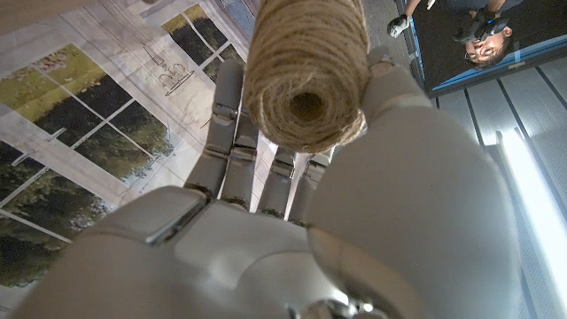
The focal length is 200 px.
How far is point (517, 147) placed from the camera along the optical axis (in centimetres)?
117.7

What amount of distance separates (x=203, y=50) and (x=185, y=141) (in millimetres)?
272

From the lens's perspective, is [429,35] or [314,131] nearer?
[314,131]

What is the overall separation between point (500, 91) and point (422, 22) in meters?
0.759

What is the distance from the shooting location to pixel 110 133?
1.328 ft

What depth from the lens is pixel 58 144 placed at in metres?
0.353

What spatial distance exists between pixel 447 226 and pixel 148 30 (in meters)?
0.669

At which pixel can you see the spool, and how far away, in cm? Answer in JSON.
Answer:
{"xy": [305, 72], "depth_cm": 8.0}

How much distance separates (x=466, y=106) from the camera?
63.19 inches

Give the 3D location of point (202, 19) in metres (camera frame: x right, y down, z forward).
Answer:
(-0.260, -0.417, 0.607)

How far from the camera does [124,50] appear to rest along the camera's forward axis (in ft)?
1.459

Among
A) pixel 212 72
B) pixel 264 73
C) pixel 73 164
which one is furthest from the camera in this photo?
pixel 212 72

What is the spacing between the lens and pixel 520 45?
4.539 feet

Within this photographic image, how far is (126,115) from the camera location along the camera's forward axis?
430mm

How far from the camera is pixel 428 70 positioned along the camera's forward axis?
168.7 cm

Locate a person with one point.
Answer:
(485,43)

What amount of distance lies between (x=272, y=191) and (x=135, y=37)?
22.31 inches

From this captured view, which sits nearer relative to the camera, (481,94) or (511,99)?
(511,99)

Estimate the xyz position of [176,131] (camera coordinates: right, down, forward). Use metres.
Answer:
(-0.278, -0.081, 0.498)
